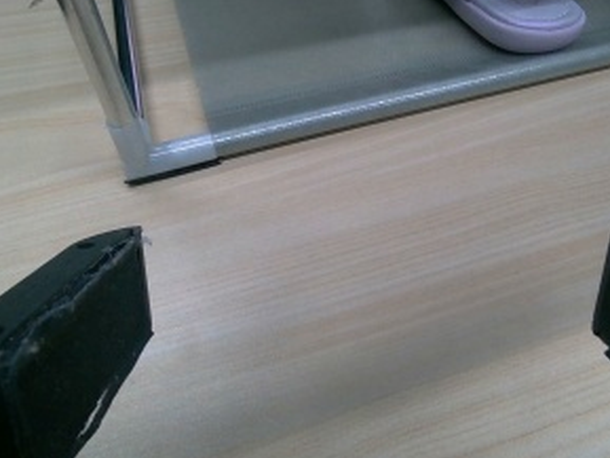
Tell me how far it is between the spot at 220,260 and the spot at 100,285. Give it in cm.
8.7 cm.
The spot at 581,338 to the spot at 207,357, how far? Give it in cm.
11.6 cm.
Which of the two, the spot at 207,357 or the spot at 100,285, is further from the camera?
The spot at 207,357.
